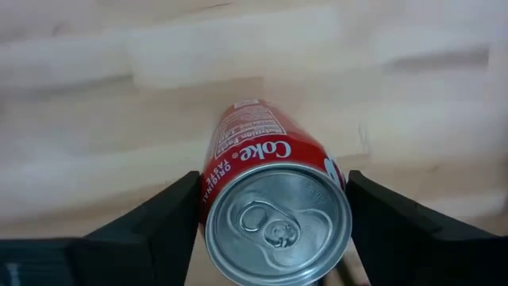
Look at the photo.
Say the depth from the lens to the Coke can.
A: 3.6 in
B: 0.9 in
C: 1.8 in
A
